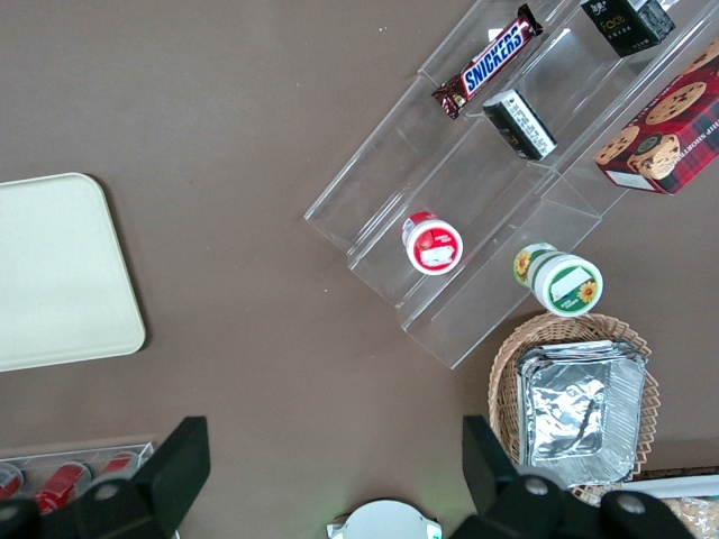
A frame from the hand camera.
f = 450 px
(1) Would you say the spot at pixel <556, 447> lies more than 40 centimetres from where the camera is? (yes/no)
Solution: yes
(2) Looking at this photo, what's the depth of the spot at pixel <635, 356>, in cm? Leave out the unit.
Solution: 58.8
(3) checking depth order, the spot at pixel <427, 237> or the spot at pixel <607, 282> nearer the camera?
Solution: spot at pixel <427, 237>
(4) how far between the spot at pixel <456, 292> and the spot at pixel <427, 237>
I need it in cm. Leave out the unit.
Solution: 21.9
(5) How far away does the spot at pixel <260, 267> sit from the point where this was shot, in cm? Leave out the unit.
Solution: 61.6
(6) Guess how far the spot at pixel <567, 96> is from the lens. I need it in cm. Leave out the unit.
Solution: 56.2
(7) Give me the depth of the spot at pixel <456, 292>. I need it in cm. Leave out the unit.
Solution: 60.0
